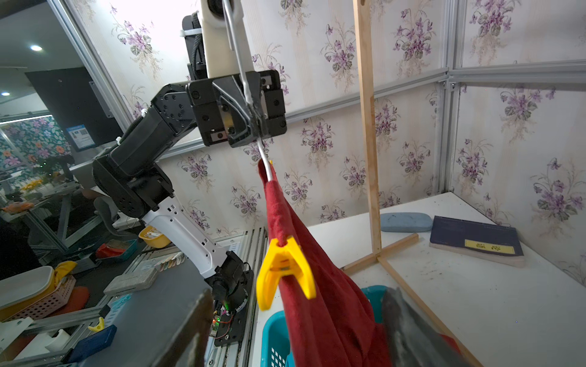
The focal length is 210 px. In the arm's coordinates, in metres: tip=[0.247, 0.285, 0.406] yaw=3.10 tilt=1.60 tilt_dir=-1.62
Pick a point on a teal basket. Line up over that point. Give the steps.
Teal basket: at (275, 353)
Going straight down, the gripper lands at: (297, 301)
Gap right in the picture ≈ -0.114 m
Gap up in the picture ≈ 0.152 m (measured parallel to the ground, though from here the point appears below the landing spot)
Picture right, in the arm's axes = (cos(yaw), sin(yaw)) = (cos(3.10), sin(3.10)) = (-0.999, 0.042)
Picture up, in the arm's axes = (-sin(yaw), cos(yaw)) = (-0.042, -0.999)
Move = gap right * picture right + gap up * picture up = -0.114 * (-0.999, 0.042) + 0.152 * (-0.042, -0.999) = (0.108, -0.157) m
New position = tip + move = (0.247, 0.285) + (0.108, -0.157) = (0.355, 0.128) m
Length of the move = sqrt(0.108^2 + (-0.157)^2) = 0.191 m
Already lined up (within 0.02 m)? 0.191 >= 0.02, so no
